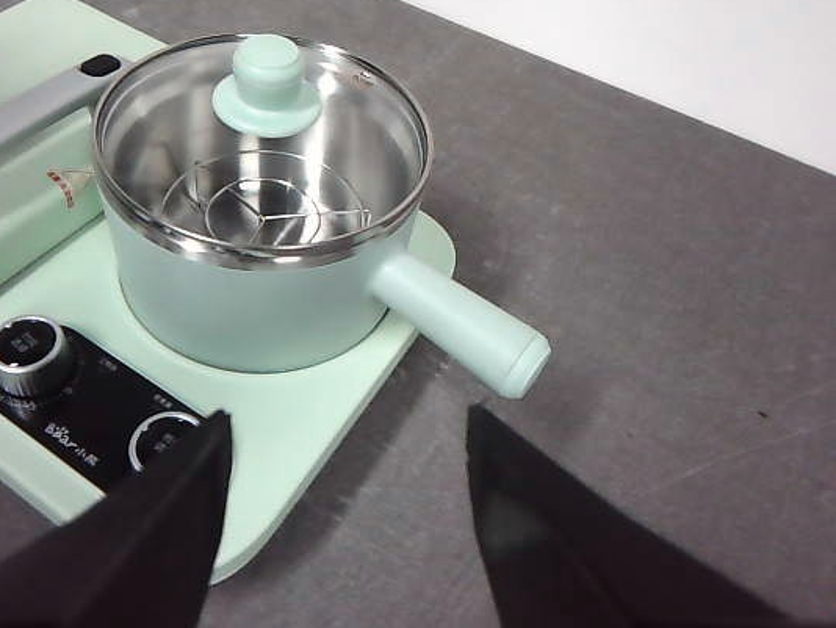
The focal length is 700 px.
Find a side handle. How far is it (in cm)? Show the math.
Location: (459, 321)
Edges: (389, 260), (536, 377)
Apparent span = √((536 - 389)² + (377 - 260)²) = 188 px
True span ≈ 8.2 cm
Depth = focal length × true span / apparent span = 700 × 8.2 / 188 = 30.5 cm
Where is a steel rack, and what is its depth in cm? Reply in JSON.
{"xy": [266, 204], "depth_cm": 37.5}
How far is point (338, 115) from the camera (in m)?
0.36
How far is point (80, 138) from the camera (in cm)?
37.6
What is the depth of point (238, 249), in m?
0.28
